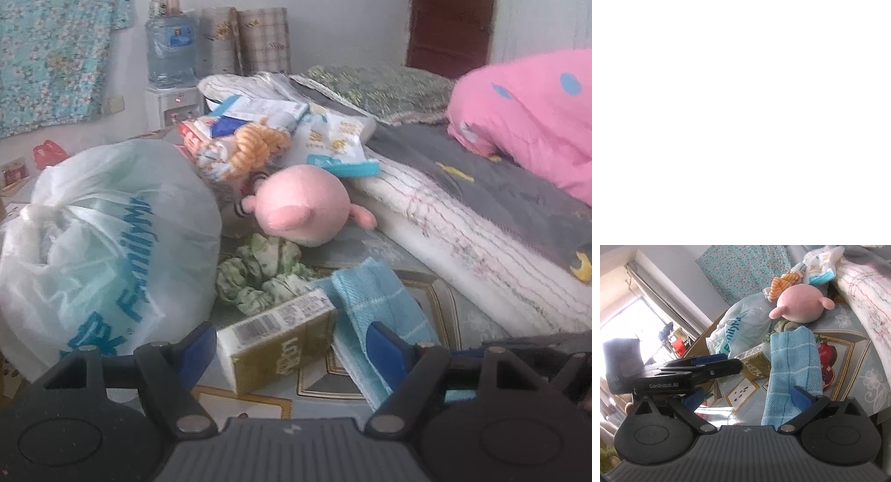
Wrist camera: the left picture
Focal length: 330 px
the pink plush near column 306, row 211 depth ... 25.9 cm.
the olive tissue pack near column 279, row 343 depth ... 18.4 cm.
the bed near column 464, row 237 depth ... 27.8 cm.
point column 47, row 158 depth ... 132.0 cm.
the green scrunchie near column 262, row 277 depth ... 26.4 cm.
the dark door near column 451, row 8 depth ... 196.7 cm.
